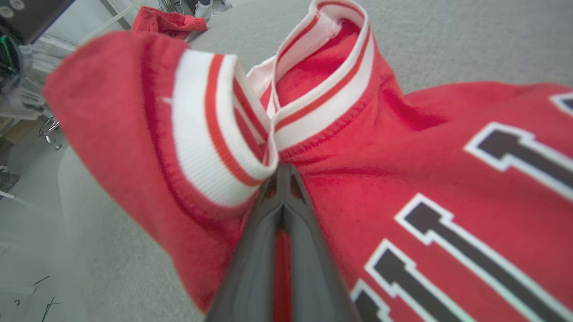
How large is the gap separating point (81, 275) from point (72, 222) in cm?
5.9

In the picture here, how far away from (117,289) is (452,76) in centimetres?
23.6

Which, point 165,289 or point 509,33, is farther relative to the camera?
point 509,33

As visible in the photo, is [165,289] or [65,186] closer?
[165,289]

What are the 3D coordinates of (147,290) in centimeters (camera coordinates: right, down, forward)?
(-7.6, 7.3, 11.8)

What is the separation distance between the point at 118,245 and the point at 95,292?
29mm

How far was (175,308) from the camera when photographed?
107 millimetres

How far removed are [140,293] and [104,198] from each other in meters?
0.099

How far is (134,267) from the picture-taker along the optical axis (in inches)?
5.08

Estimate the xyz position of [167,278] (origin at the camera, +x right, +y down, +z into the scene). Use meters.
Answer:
(-0.064, 0.066, 0.118)

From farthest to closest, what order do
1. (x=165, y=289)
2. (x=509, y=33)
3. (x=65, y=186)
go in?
1. (x=65, y=186)
2. (x=509, y=33)
3. (x=165, y=289)

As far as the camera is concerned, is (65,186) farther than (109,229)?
Yes

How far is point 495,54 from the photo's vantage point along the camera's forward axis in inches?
5.06

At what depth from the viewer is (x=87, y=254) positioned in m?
0.150

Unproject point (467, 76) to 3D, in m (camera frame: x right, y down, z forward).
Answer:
(0.107, -0.048, 0.125)

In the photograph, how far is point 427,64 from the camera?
140mm

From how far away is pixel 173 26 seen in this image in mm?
358

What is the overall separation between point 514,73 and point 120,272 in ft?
0.851

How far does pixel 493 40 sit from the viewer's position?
136mm

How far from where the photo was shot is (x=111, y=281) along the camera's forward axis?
0.130m

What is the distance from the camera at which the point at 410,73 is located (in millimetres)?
139

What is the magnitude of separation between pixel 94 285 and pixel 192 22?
1.301 feet

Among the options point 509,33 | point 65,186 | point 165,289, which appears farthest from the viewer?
point 65,186
